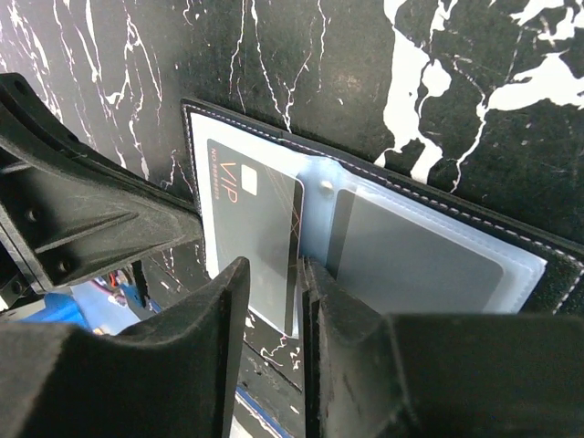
<question>If the image were rotated 180 degrees, which side would the grey card located at column 415, row 260 be on, right or left?</question>
<answer>left</answer>
<question>Reading the camera's view from left to right, is the gripper reached after the grey card located at column 415, row 260?</question>
<answer>no</answer>
